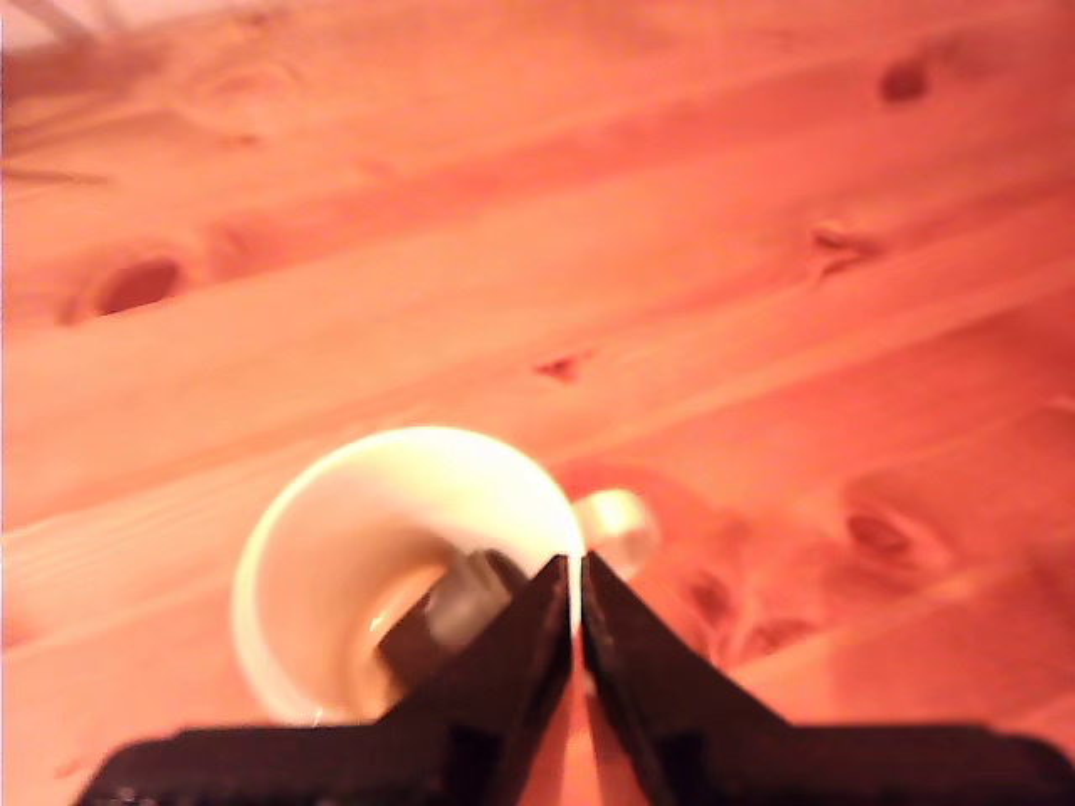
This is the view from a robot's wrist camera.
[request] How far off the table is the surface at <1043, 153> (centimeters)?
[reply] Approx. 0cm.
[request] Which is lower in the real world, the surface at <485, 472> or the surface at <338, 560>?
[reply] The surface at <338, 560>.
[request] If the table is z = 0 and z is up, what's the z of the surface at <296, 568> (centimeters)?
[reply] Approx. 7cm.
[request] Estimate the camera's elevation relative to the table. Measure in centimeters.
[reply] Approx. 25cm.
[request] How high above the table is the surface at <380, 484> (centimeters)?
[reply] Approx. 7cm.
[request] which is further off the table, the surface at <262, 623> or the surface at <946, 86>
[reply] The surface at <262, 623>.
